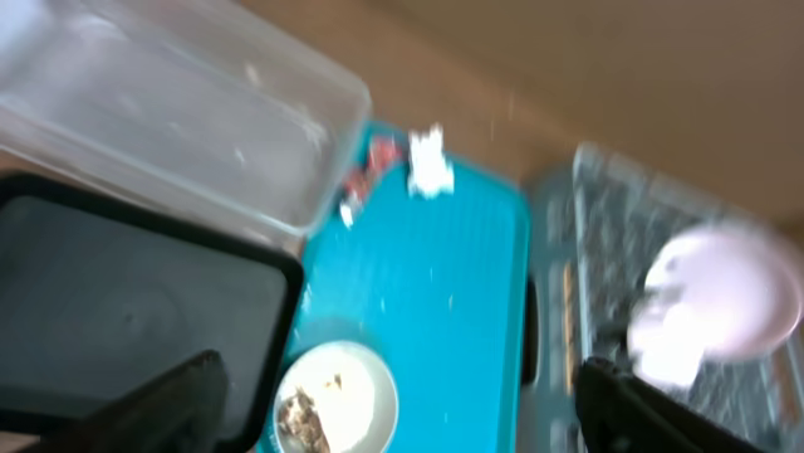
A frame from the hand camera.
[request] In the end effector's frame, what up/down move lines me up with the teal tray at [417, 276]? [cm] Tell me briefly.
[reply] Move the gripper 20.4 cm down.
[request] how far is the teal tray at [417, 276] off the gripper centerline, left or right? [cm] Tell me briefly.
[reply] From here, 1.7 cm right.
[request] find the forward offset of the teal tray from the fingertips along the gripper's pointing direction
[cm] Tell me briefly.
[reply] About 35.8 cm, forward only.
